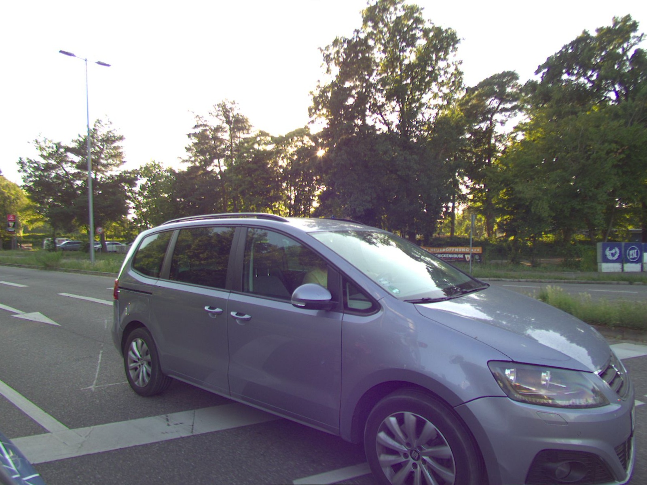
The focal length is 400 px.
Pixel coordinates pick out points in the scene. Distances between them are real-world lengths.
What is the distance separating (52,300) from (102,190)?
38.3 m

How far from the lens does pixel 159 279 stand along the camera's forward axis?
3.80m

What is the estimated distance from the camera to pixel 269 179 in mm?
51973

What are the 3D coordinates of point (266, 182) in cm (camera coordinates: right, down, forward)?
(-730, -744, 5184)

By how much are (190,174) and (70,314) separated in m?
55.4

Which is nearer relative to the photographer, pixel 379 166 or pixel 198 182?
pixel 379 166

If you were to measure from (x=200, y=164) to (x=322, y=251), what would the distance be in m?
54.6

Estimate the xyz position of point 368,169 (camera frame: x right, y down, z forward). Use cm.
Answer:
(287, -446, 2528)

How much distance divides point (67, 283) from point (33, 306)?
539cm

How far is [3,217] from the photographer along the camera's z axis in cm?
7041

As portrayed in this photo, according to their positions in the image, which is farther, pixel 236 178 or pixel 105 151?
pixel 236 178

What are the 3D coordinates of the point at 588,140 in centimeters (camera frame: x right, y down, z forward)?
(1605, -603, 2463)

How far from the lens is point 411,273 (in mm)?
3413

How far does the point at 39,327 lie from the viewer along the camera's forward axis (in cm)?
699

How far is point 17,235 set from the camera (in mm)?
71527

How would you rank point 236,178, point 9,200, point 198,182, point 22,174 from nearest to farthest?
point 22,174, point 236,178, point 198,182, point 9,200

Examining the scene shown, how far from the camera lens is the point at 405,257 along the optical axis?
376 centimetres

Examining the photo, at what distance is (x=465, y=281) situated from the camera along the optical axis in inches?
137

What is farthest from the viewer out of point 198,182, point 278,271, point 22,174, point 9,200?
point 9,200

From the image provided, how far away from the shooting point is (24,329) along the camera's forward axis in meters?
7.00

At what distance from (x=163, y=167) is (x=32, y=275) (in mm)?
61927

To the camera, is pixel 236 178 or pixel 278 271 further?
pixel 236 178

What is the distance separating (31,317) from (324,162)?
18443 mm
